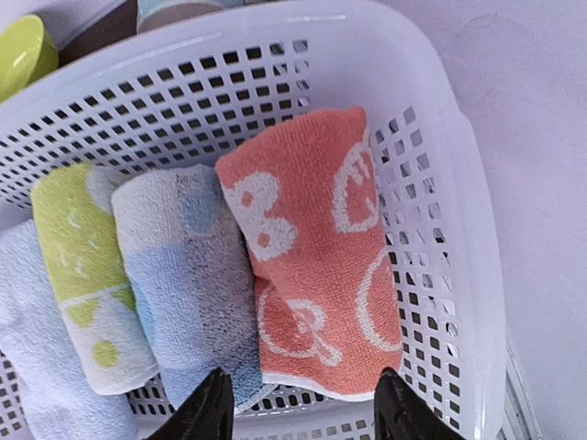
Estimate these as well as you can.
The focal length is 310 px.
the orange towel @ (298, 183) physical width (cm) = 6
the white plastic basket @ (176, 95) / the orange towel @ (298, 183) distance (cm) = 8
